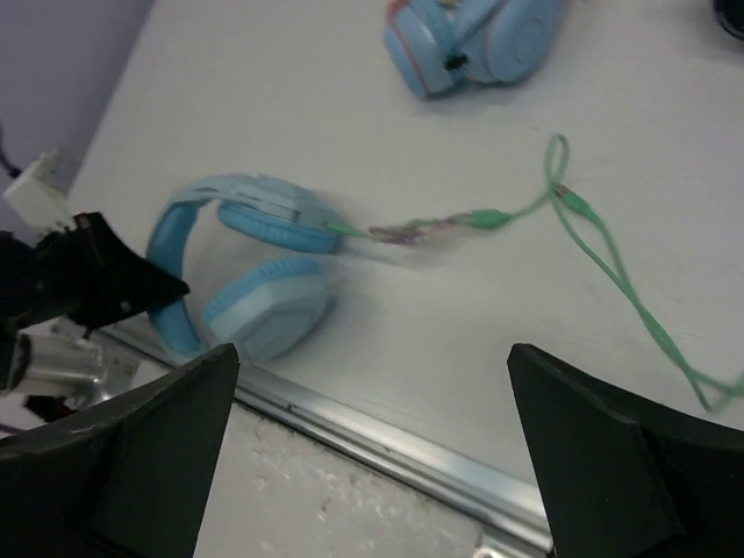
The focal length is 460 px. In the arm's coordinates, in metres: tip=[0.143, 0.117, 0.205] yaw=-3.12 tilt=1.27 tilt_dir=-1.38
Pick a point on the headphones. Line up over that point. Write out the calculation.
Headphones: pixel (494, 41)
Where the gripper would land: (517, 414)
Gap right in the image: about 0.033 m (measured in the arm's xy plane; from this camera angle, the point appears left of the landing spot)
Gap up in the image: about 0.271 m
Image right, in the arm's axes = (cos(yaw), sin(yaw)) = (cos(-3.12), sin(-3.12)) = (-1.000, -0.022)
Image up, in the arm's axes = (-sin(yaw), cos(yaw)) = (0.022, -1.000)
Move = gap right * image right + gap up * image up = 0.033 * (-1.000, -0.022) + 0.271 * (0.022, -1.000) = (-0.027, -0.272) m
Goal = tip + move = (0.143, 0.117) + (-0.027, -0.272) = (0.116, -0.155) m
Length of the move = sqrt((-0.027)^2 + (-0.272)^2) = 0.273 m
Lined up before the move (within 0.02 m)? 0.273 >= 0.02, so no
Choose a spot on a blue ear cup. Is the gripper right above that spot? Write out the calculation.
Blue ear cup: pixel (420, 40)
Where the gripper would land: (517, 414)
Gap right in the image: about -0.024 m
Gap up in the image: about 0.293 m
Image right, in the arm's axes = (cos(yaw), sin(yaw)) = (cos(-3.12), sin(-3.12)) = (-1.000, -0.022)
Image up, in the arm's axes = (-sin(yaw), cos(yaw)) = (0.022, -1.000)
Move = gap right * image right + gap up * image up = -0.024 * (-1.000, -0.022) + 0.293 * (0.022, -1.000) = (0.030, -0.292) m
Goal = tip + move = (0.143, 0.117) + (0.030, -0.292) = (0.173, -0.175) m
Length of the move = sqrt(0.030^2 + (-0.292)^2) = 0.294 m
Lined up (within 0.02 m)? 0.294 >= 0.02, so no
